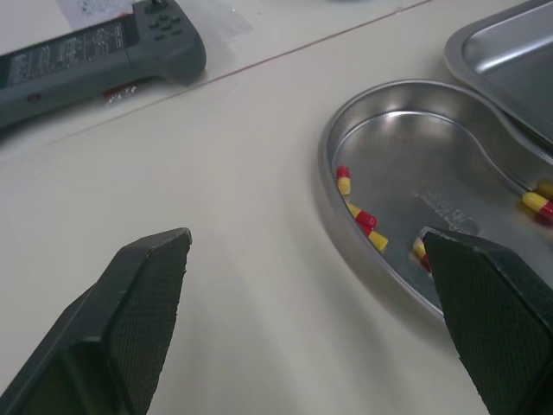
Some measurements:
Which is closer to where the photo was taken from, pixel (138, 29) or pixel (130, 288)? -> pixel (130, 288)
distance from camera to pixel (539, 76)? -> 23.6 cm
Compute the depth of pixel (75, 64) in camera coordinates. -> 26.0 cm
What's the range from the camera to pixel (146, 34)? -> 25.7 cm
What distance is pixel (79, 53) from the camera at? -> 27.1 cm
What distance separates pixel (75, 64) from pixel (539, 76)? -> 34.3 cm
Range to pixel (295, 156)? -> 21.7 cm
